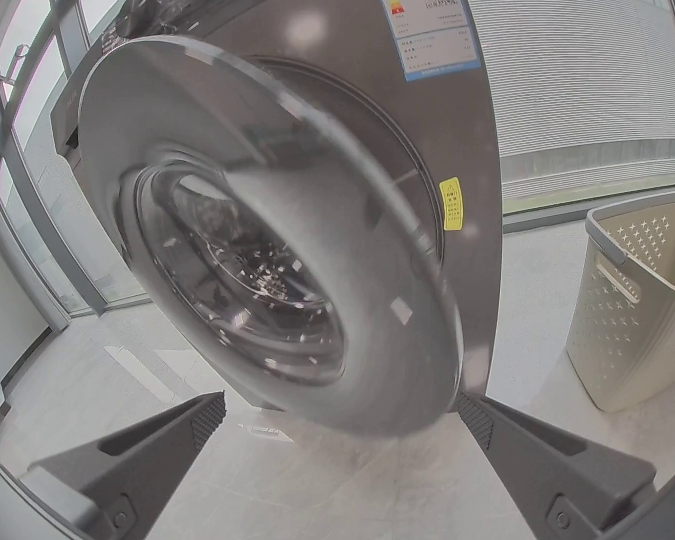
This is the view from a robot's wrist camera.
Depth of the spot at [460, 148] from the viewer? 20.0 centimetres
What's the z-distance of the spot at [393, 147] from the camera? 21.6 centimetres
How far away does the spot at [238, 425] sit from the point where this was shot? 62.6 centimetres
Estimate the camera's range to the spot at [501, 382]. 49.9 centimetres
